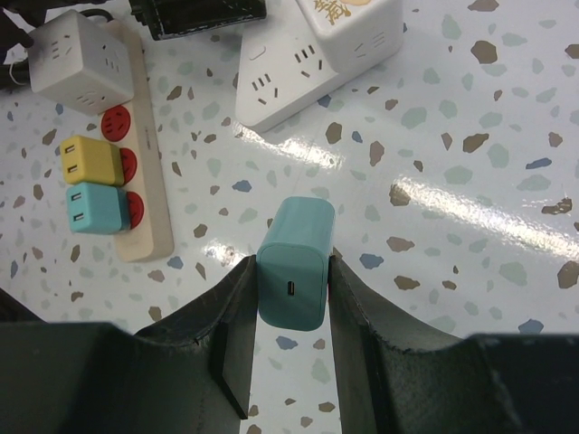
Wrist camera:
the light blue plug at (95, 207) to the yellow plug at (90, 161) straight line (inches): 1.6
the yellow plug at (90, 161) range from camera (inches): 12.0
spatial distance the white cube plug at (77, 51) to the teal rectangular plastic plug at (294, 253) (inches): 11.3
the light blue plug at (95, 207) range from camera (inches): 11.8
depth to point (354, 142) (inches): 11.9
